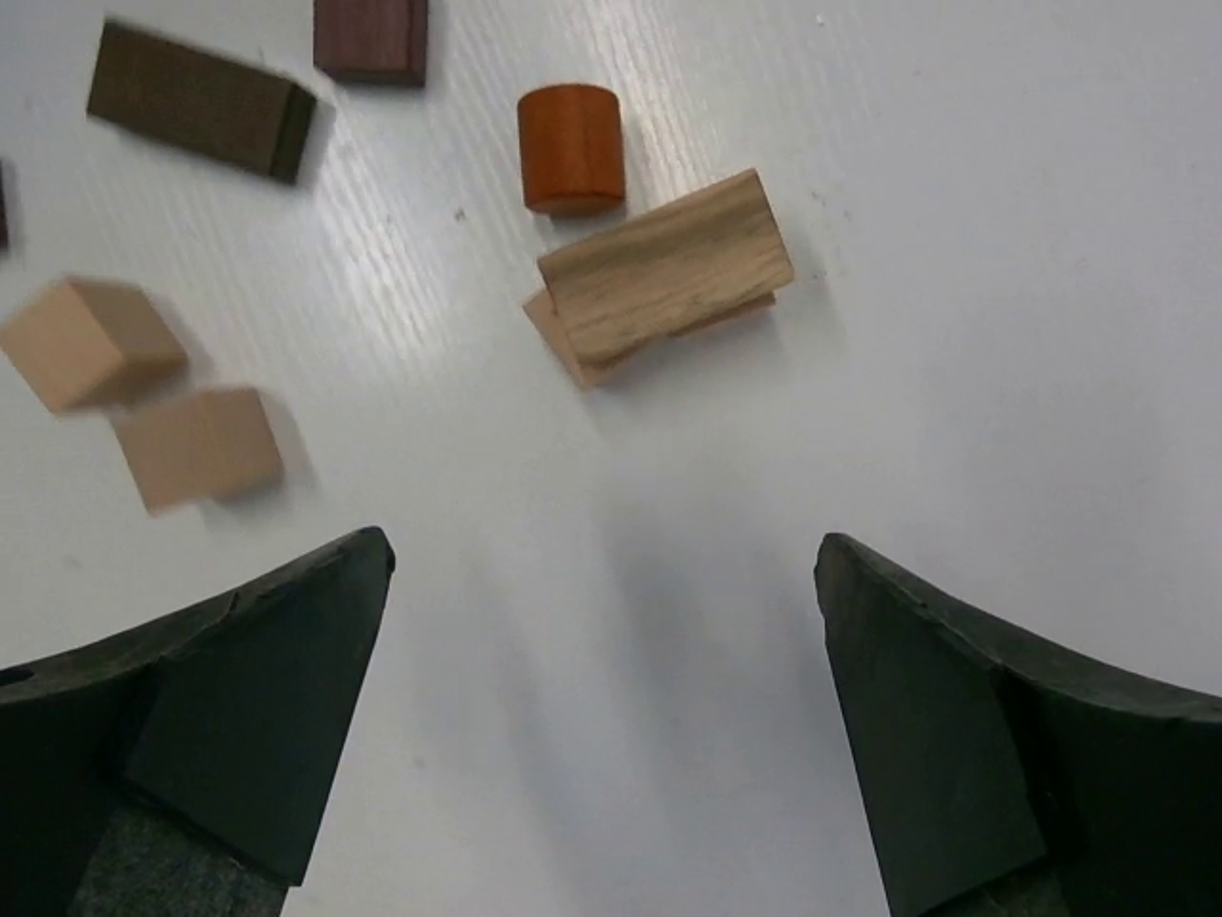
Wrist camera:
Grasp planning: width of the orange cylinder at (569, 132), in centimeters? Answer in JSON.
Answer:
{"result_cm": 2.8}
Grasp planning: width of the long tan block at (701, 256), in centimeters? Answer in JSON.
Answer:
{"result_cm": 3.0}
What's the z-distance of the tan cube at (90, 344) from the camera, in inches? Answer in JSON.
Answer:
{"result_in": 8.5}
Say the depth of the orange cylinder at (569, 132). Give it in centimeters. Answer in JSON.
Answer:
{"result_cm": 20.2}
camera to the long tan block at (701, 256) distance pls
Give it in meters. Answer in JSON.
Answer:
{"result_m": 0.188}
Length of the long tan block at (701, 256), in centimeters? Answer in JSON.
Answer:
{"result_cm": 5.9}
